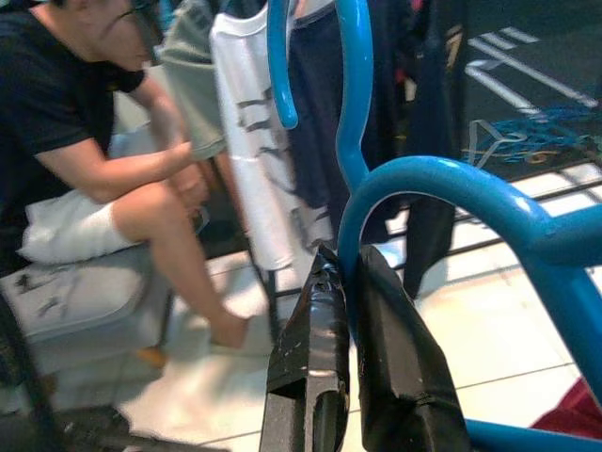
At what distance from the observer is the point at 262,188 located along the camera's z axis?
0.585 m

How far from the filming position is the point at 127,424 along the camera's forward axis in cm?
56.8

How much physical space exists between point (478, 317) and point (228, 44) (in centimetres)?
82.4

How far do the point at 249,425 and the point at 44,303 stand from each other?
51.5cm

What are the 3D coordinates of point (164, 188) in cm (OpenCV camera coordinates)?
(-29.0, -7.5, 79.5)

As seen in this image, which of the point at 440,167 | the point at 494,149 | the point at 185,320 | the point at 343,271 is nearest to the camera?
the point at 440,167

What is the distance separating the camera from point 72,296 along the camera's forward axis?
2.633 ft

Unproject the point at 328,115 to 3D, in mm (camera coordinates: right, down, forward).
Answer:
(36, -156, 545)

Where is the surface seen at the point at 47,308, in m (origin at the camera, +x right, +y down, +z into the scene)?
(-0.534, 0.175, 0.794)

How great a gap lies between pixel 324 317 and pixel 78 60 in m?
0.922

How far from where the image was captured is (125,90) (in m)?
0.929

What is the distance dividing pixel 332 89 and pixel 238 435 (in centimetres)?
75.5

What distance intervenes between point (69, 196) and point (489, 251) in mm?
1081

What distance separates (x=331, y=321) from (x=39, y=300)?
94.0cm

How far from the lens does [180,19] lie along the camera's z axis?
0.481 m

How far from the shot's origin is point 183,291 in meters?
0.866

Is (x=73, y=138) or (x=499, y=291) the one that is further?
(x=499, y=291)

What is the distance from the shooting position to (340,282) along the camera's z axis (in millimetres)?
87

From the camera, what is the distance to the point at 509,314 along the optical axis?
0.919m

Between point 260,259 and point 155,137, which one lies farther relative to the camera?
point 155,137

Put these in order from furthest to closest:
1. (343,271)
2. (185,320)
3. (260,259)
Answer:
(185,320) > (260,259) > (343,271)

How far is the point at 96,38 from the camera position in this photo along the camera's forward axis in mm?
754

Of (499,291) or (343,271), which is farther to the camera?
(499,291)
